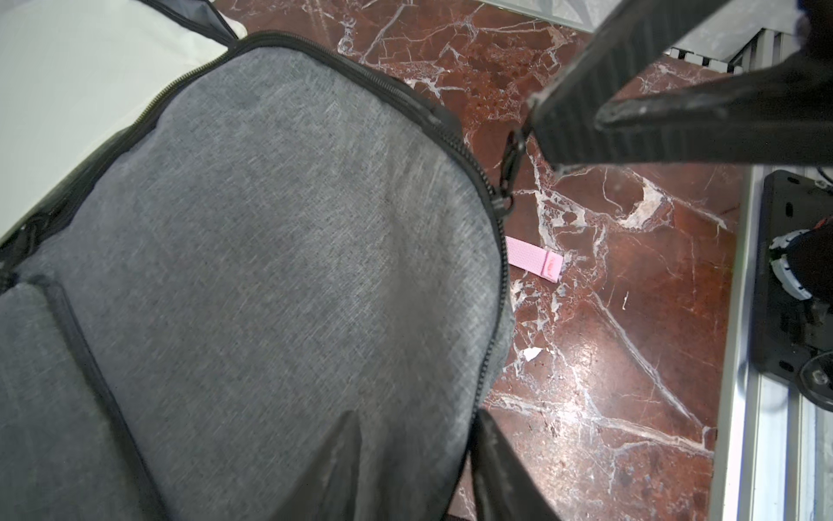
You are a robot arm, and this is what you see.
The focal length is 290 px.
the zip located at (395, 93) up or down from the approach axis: up
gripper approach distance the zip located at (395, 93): 96 mm
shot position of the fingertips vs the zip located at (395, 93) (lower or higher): lower
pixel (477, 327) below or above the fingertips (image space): above
